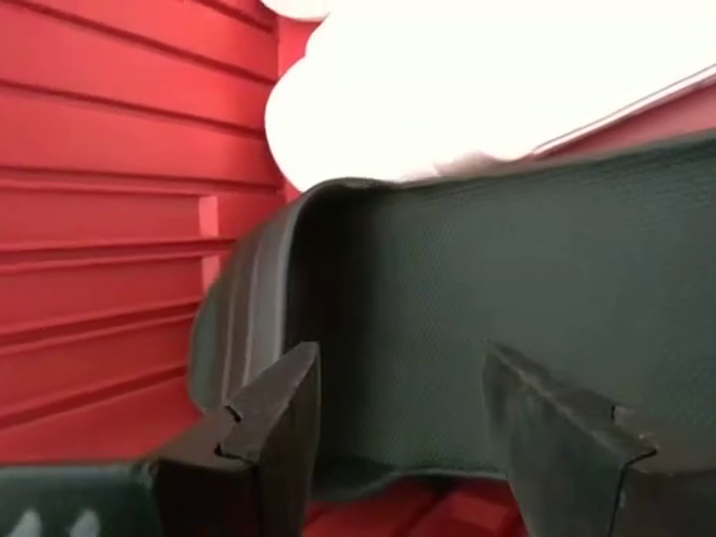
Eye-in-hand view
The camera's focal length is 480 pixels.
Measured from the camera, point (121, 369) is 23 cm away.
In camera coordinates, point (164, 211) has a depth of 25 cm.
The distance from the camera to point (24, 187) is 20 cm.
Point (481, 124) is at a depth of 21 cm.
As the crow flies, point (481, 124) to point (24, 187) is 19 cm.
